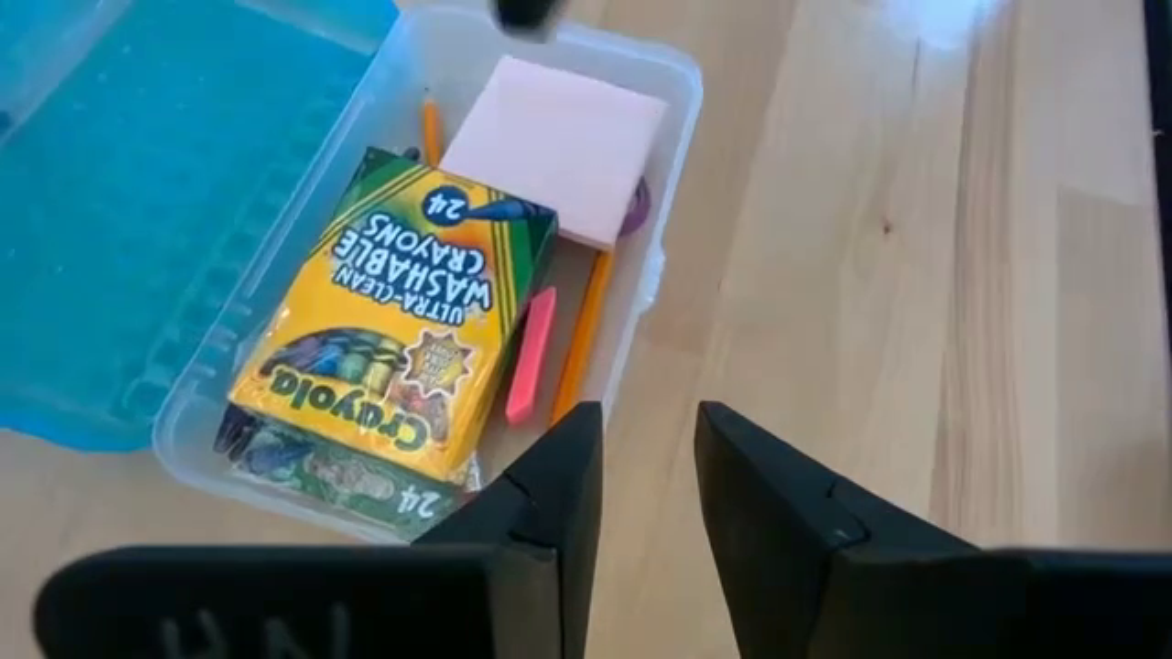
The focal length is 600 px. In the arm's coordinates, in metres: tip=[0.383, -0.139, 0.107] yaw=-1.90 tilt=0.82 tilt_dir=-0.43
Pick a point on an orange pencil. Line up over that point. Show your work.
Orange pencil: pixel (575, 367)
Spot straight below the gripper: (590, 528)
Gap right in the picture ≈ -0.006 m
Gap up in the picture ≈ 0.057 m
Picture right, in the arm's axes = (cos(yaw), sin(yaw)) = (cos(-1.90), sin(-1.90)) = (-0.323, -0.946)
Picture up, in the arm's axes = (-sin(yaw), cos(yaw)) = (0.946, -0.323)
Move = gap right × picture right + gap up × picture up = -0.006 × (-0.323, -0.946) + 0.057 × (0.946, -0.323) = (0.056, -0.013) m
New position = tip + move = (0.383, -0.139) + (0.056, -0.013) = (0.439, -0.152) m
Length of the move = √(0.056² + (-0.013)²) = 0.057 m
Lined up before moving (within 0.02 m)? 0.057 ≥ 0.02, so no
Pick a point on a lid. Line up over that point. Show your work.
Lid: pixel (173, 97)
Spot straight below the gripper: (590, 528)
Gap right in the picture ≈ -0.187 m
Gap up in the picture ≈ 0.180 m
Picture right, in the arm's axes = (cos(yaw), sin(yaw)) = (cos(-1.90), sin(-1.90)) = (-0.323, -0.946)
Picture up, in the arm's axes = (-sin(yaw), cos(yaw)) = (0.946, -0.323)
Move = gap right × picture right + gap up × picture up = -0.187 × (-0.323, -0.946) + 0.180 × (0.946, -0.323) = (0.231, 0.119) m
New position = tip + move = (0.383, -0.139) + (0.231, 0.119) = (0.614, -0.020) m
Length of the move = √(0.231² + 0.119²) = 0.260 m
Lined up before moving (within 0.02 m)? 0.260 ≥ 0.02, so no
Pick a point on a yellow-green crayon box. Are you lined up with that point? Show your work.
Yellow-green crayon box: pixel (372, 367)
Spot straight below the gripper: (590, 528)
Gap right in the picture ≈ -0.070 m
Gap up in the picture ≈ 0.039 m
Picture right, in the arm's axes = (cos(yaw), sin(yaw)) = (cos(-1.90), sin(-1.90)) = (-0.323, -0.946)
Picture up, in the arm's axes = (-sin(yaw), cos(yaw)) = (0.946, -0.323)
Move = gap right × picture right + gap up × picture up = -0.070 × (-0.323, -0.946) + 0.039 × (0.946, -0.323) = (0.060, 0.054) m
New position = tip + move = (0.383, -0.139) + (0.060, 0.054) = (0.443, -0.085) m
Length of the move = √(0.060² + 0.054²) = 0.081 m
Lined up (within 0.02 m)? 0.081 ≥ 0.02, so no
